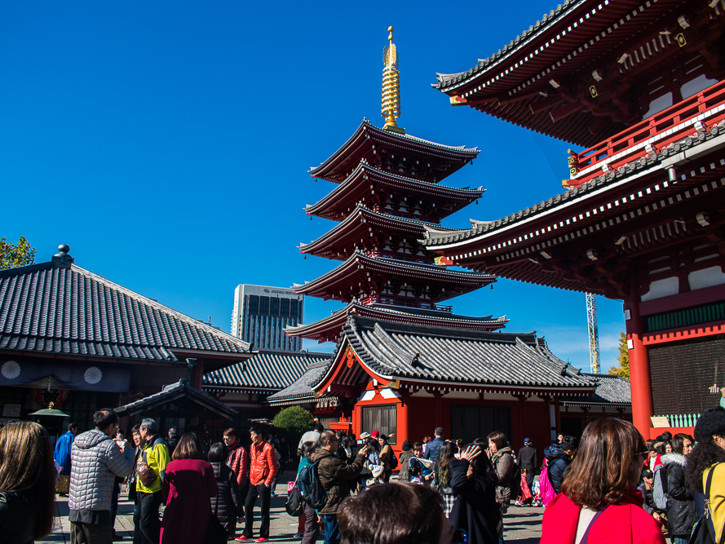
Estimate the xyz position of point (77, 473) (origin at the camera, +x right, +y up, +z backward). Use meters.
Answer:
(-2.77, -1.96, -5.20)

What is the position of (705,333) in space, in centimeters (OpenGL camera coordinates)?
(589, -105, -928)

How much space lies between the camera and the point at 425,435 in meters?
14.0

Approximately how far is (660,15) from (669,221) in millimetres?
3567

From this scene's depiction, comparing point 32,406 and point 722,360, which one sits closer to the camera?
point 722,360

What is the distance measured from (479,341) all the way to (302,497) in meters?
13.4

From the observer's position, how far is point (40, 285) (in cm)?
1674

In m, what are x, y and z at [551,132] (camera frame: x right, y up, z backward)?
(4.57, 3.37, -13.00)

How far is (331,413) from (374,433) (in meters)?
8.86

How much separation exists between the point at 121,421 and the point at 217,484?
10481 millimetres

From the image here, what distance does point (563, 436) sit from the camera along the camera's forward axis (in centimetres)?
748

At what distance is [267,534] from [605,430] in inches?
289

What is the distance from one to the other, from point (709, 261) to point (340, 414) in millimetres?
13668

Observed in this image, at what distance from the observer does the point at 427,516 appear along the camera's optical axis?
1.82 metres

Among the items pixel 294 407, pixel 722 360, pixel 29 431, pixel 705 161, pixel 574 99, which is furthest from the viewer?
pixel 294 407

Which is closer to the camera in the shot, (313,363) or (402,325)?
(402,325)

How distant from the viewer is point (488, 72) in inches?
451

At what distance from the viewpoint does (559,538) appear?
252 cm

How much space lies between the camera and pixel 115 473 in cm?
531

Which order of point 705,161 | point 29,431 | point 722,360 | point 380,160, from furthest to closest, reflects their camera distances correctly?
point 380,160 → point 722,360 → point 705,161 → point 29,431

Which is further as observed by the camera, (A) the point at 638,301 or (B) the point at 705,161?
(A) the point at 638,301

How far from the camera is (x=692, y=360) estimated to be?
31.3 ft

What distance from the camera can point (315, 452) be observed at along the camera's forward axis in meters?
5.93
